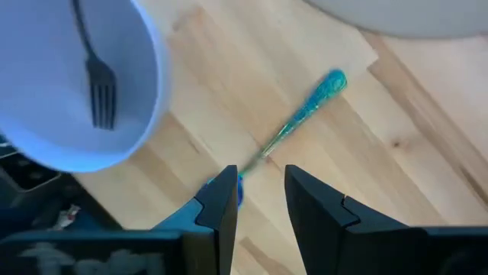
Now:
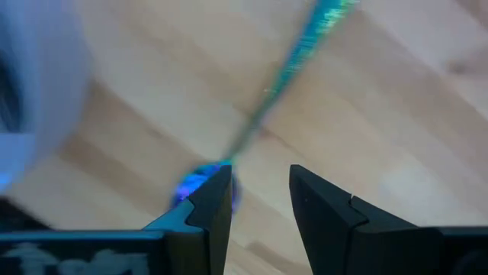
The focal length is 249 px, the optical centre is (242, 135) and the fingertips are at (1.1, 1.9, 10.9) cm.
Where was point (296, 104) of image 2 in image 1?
[293, 145]
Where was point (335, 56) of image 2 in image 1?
[324, 120]
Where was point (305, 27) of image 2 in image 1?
[308, 98]
